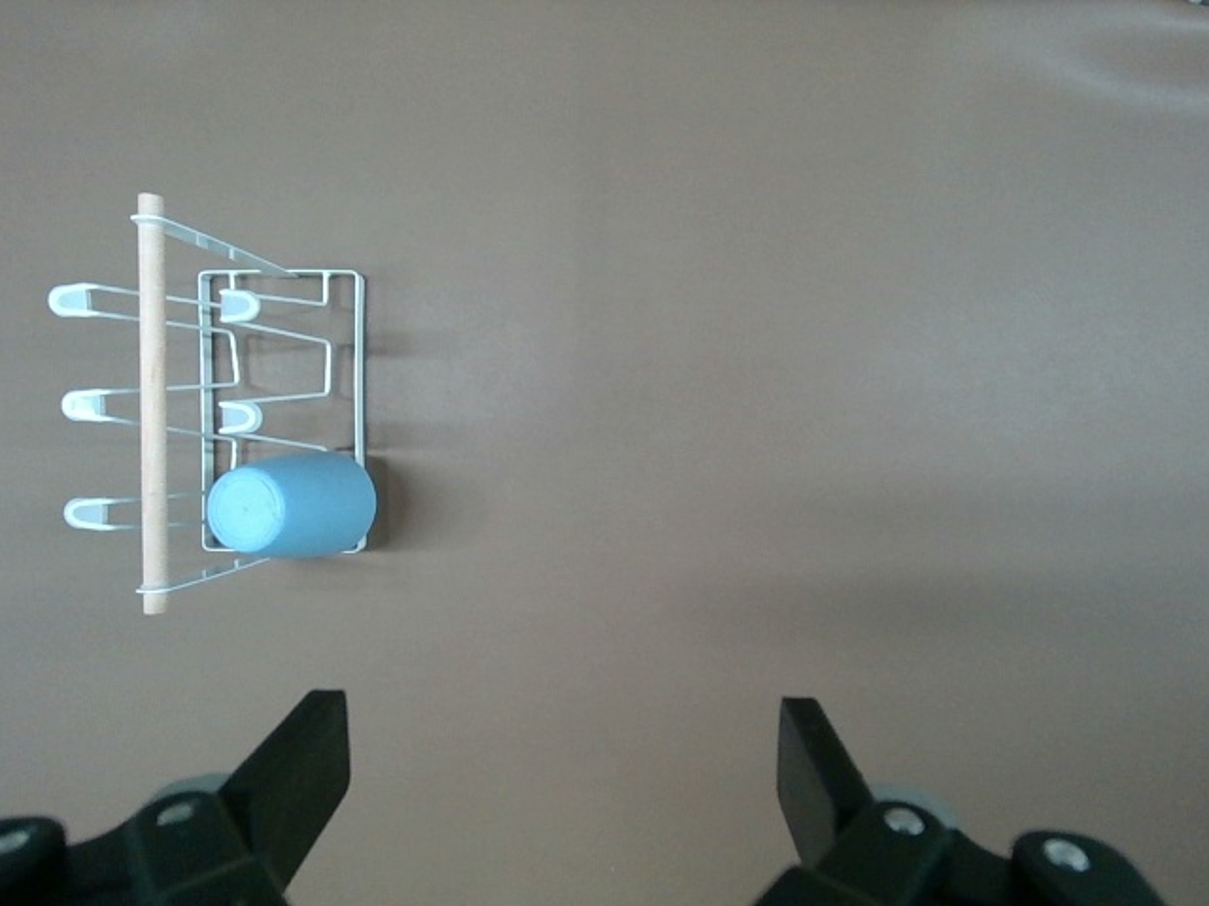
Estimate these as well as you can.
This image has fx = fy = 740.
1. Is the cup at column 293, row 506 too wide to fit in a gripper that opens to 9 cm? (Y/N)
N
2. Picture-wise, is the rack at column 354, row 361 up or down from the cup at column 293, row 506?
Up
3. which direction does the cup at column 293, row 506 have to move sideways to be centered in the pic?
Right
